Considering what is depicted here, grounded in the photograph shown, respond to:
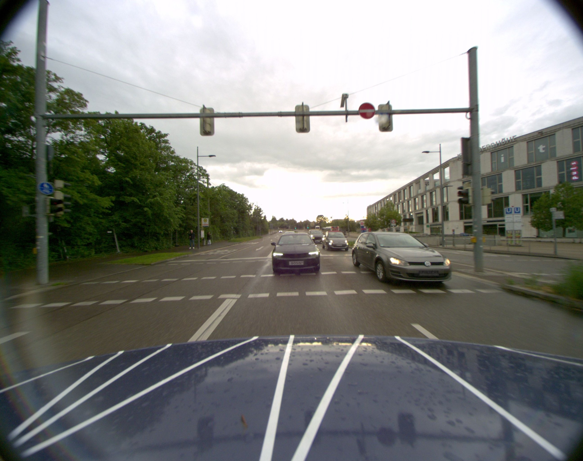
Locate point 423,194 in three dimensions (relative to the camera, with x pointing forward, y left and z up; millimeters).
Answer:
(52306, -33409, 9791)

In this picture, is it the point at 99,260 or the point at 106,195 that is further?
the point at 106,195

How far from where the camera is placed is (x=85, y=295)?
619cm

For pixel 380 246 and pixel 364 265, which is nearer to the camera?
pixel 364 265

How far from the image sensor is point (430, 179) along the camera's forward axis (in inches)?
1916

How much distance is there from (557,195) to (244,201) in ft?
174

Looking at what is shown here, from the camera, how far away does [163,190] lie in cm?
1807

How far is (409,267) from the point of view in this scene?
215 inches

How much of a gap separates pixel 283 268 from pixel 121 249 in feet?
51.9

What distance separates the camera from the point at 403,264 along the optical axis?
5.56 m

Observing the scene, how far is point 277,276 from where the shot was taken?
25.0 feet

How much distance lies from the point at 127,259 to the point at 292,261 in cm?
1280

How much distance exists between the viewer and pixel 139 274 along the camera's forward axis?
9424mm

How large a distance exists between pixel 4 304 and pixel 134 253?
12196mm

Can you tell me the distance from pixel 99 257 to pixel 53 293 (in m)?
9.14

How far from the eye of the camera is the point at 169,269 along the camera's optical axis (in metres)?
10.2

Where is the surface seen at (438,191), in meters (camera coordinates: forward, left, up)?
(45.52, -32.34, 9.18)

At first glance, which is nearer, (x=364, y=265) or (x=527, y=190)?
(x=364, y=265)

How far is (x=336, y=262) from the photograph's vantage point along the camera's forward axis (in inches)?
402

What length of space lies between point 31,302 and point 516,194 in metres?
51.1

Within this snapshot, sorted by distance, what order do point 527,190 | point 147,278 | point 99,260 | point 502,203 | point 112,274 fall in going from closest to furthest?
point 147,278 < point 112,274 < point 99,260 < point 527,190 < point 502,203

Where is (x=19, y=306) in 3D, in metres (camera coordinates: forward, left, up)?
(5.43, 7.23, -1.94)

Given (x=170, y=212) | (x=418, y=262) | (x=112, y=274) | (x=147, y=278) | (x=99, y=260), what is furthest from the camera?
(x=170, y=212)
